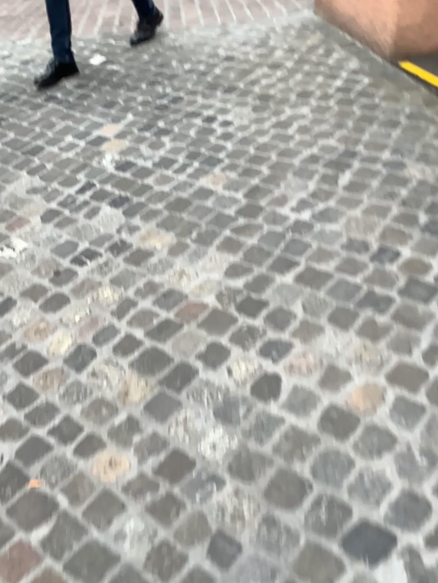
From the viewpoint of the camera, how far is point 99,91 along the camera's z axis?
3.38 metres

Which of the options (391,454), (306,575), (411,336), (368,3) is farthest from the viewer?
(368,3)

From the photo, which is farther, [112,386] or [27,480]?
[112,386]

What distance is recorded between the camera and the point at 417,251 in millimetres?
2150

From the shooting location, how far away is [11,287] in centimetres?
229

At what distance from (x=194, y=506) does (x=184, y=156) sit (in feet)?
5.20

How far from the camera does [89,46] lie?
3.89 meters

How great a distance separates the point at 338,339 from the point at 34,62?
275 centimetres

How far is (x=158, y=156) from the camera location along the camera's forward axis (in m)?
2.81

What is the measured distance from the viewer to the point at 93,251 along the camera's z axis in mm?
2384

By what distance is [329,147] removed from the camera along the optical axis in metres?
2.70

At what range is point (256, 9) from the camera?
13.3ft

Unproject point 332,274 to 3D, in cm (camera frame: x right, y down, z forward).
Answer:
(34, -5, 213)

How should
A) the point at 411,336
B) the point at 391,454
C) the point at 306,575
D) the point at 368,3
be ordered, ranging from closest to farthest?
the point at 306,575 → the point at 391,454 → the point at 411,336 → the point at 368,3

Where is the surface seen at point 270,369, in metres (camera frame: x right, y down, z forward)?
(0.14, 0.21, 1.87)

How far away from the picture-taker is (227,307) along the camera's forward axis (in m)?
2.07

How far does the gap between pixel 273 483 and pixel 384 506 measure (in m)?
0.25

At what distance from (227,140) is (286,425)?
147 centimetres

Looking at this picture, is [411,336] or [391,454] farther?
[411,336]

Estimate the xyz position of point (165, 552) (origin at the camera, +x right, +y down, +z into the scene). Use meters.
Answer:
(-0.12, 0.56, 1.50)

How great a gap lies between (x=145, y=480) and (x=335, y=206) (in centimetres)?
120

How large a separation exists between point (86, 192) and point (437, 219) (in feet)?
4.24
